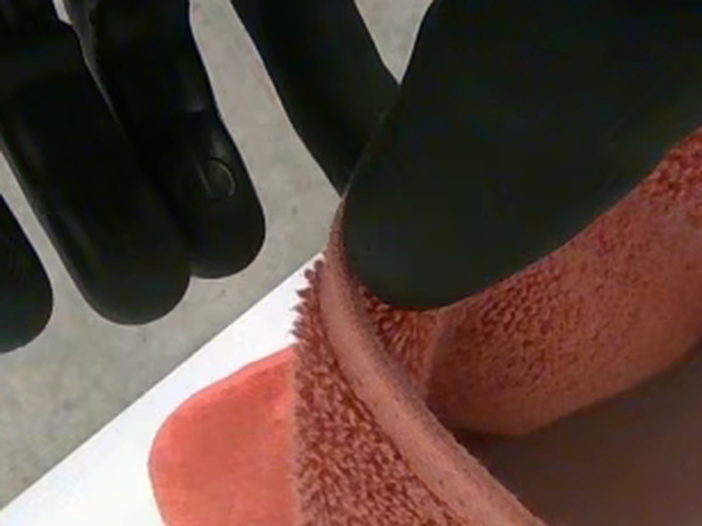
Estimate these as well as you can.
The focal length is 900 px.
[request] Can you tell how far the spot at (83, 314) is from the camera, in centimetres?
[reply] about 65.2 cm
[request] Tell me the distance between the camera and the spot at (597, 483). Measure in centimetres.
[reply] about 28.4 cm
[request] What distance separates the spot at (607, 456) from the camera, in centimetres?
[reply] about 29.2 cm
[request] Distance from camera: which is greater, the spot at (636, 437) or the spot at (270, 337)?
[reply] the spot at (270, 337)
[request] Judging by depth only, is the spot at (213, 65) nearer to the viewer than the spot at (563, 456)?
[reply] no
[request] What's the 3D distance the spot at (636, 437) to the spot at (597, 483), in centimetres?
[reply] about 2.0 cm
